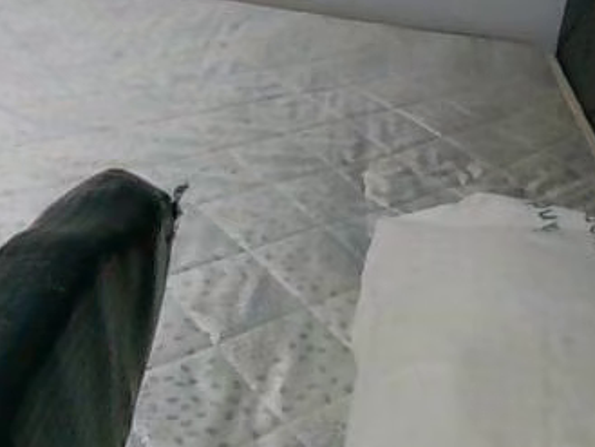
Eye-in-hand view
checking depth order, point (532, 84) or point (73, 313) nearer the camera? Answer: Point (73, 313).
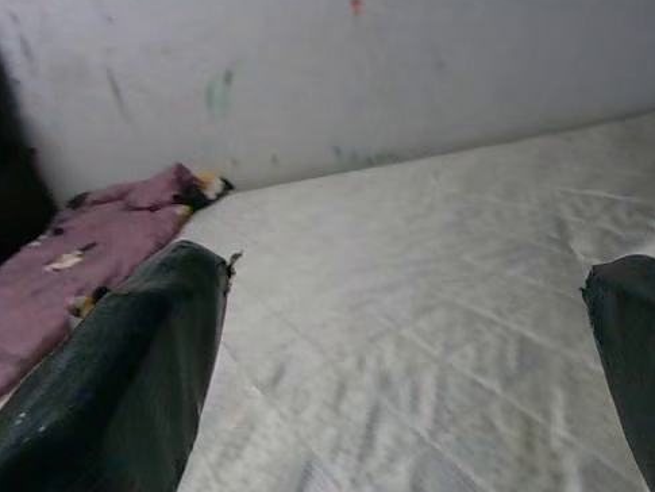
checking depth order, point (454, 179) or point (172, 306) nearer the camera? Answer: Point (172, 306).
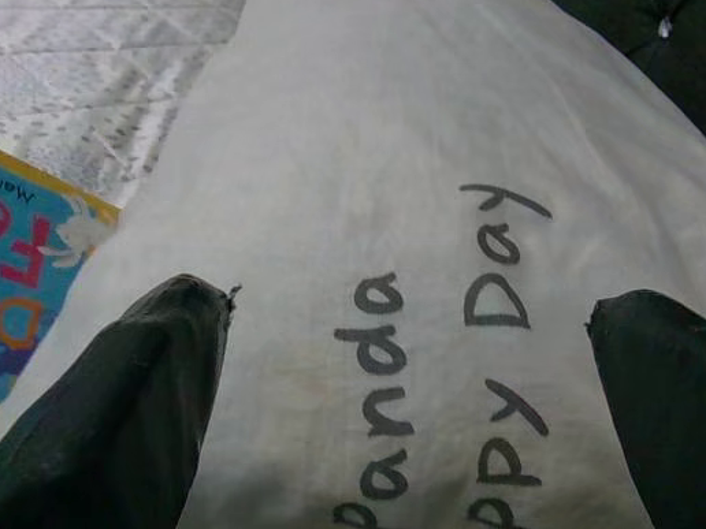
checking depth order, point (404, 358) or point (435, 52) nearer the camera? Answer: Point (404, 358).
